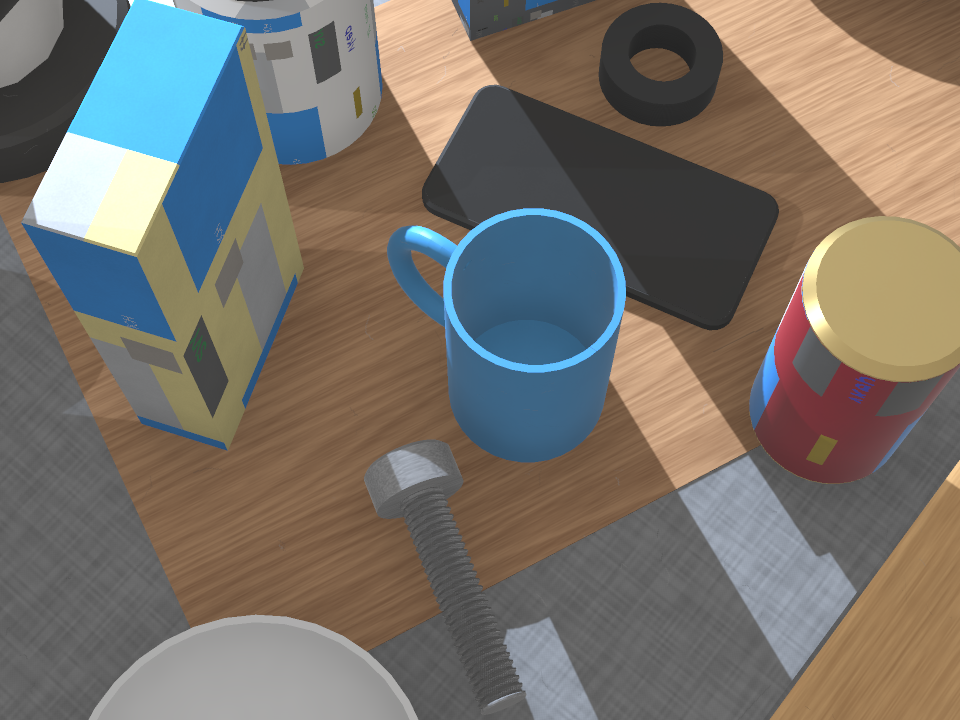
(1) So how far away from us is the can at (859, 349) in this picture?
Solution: 513 mm
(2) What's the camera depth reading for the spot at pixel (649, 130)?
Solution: 691 mm
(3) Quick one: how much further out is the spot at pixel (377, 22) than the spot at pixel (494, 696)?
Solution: 155 mm
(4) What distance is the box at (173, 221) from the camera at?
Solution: 483 mm
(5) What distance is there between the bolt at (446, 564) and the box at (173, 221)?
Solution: 183 mm
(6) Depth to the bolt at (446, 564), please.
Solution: 580 mm
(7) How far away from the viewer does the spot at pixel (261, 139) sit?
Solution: 548 mm
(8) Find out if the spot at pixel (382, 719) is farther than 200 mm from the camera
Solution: yes
